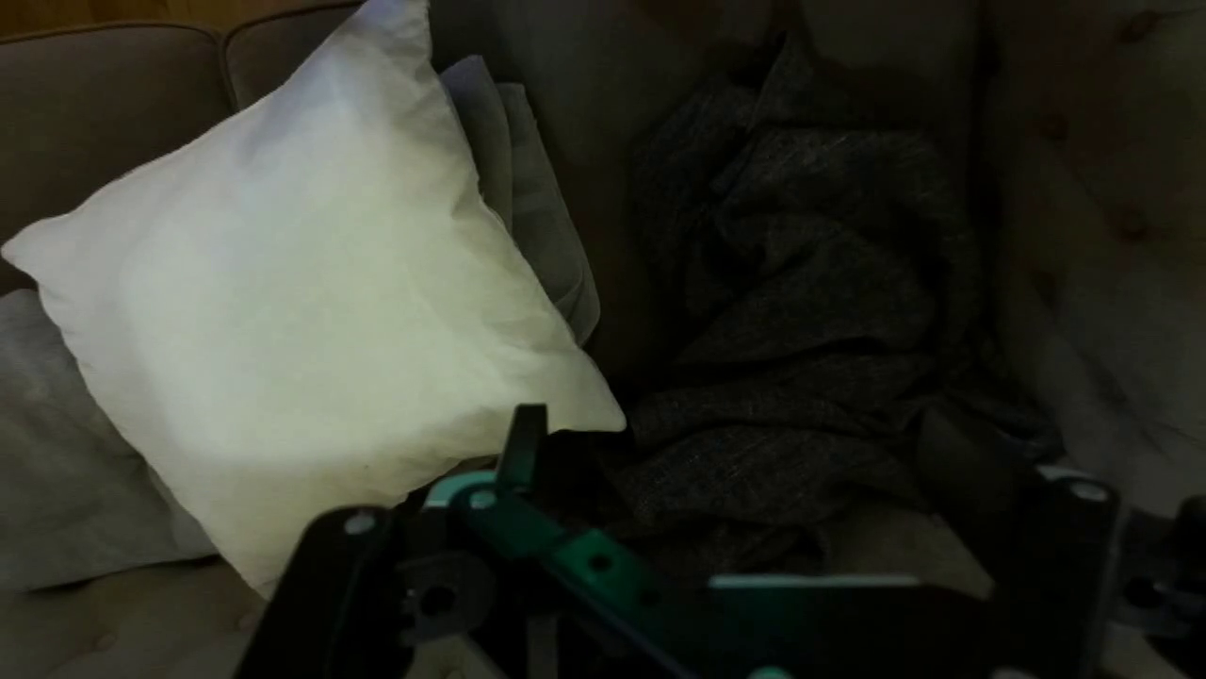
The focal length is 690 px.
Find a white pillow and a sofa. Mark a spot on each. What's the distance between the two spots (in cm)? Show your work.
White pillow: at (311, 293), depth ≈ 54.7 cm
Sofa: at (104, 105), depth ≈ 74.0 cm
Offset in the image plane ≈ 37.3 cm
Depth offset = 74.0 − 54.7 = 19.3 cm
Straight-line distance = √(offset in the image plane² + depth offset²) = √(37.3² + 19.3²) = 42.0 cm
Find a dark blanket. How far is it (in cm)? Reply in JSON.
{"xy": [801, 311], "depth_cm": 69.2}
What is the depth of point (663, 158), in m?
0.724
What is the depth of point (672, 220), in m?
0.731
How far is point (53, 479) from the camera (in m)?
0.640
